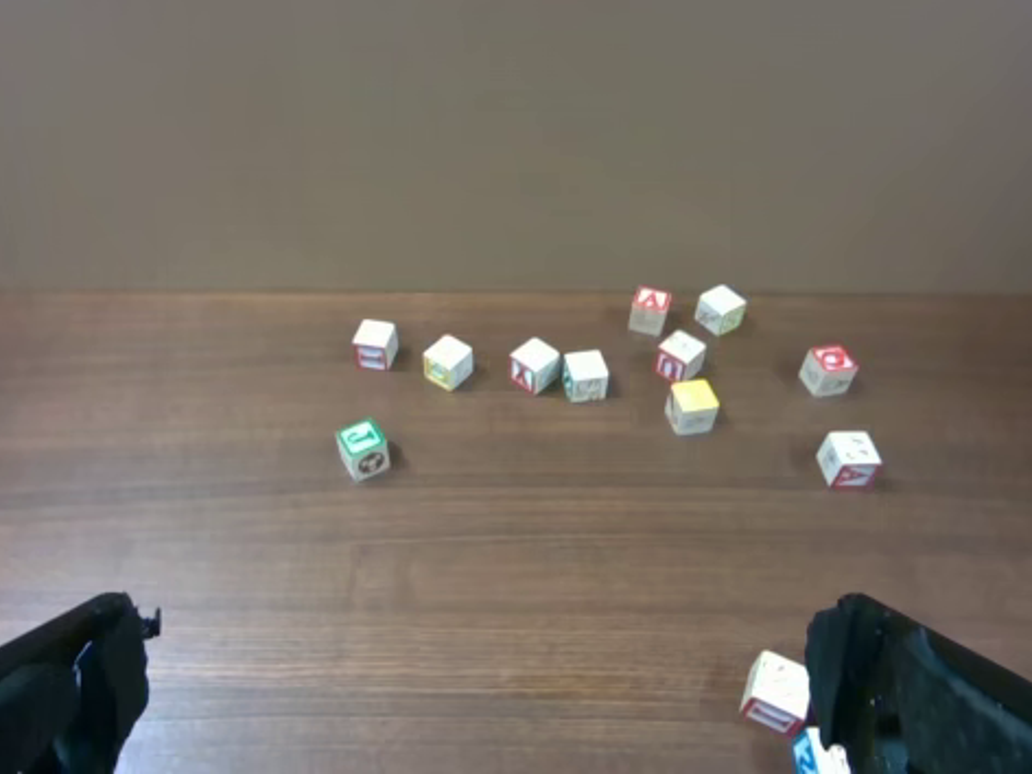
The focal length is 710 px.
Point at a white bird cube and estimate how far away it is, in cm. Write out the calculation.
Pixel: (779, 683)
Opposite edges: (765, 724), (791, 661)
Apparent size = sqrt((791 - 765)^2 + (724 - 661)^2) = 68 px
Actual size: about 3.8 cm
Depth = focal length * actual size / apparent size = 710 * 3.8 / 68 = 39.7 cm
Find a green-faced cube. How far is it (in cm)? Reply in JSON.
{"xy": [361, 438], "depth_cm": 52.7}
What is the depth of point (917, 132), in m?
0.571
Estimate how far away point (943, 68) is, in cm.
53.5
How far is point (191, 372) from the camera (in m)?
0.620
